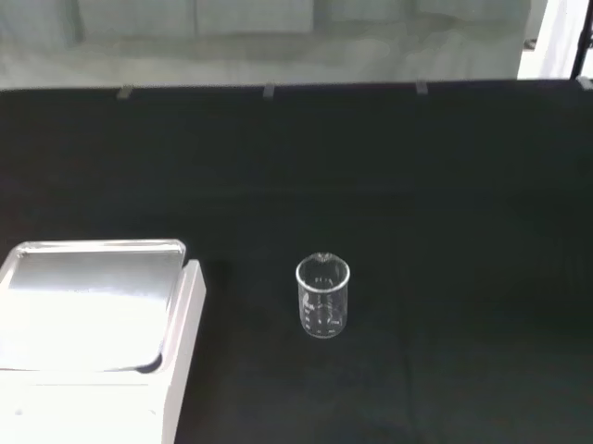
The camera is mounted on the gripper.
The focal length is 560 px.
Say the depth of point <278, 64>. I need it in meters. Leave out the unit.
1.302
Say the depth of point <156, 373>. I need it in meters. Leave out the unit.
0.498
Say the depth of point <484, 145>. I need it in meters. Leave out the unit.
0.848
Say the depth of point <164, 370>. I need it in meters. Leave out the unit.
0.502
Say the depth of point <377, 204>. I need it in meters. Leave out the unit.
0.753
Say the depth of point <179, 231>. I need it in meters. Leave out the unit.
0.725
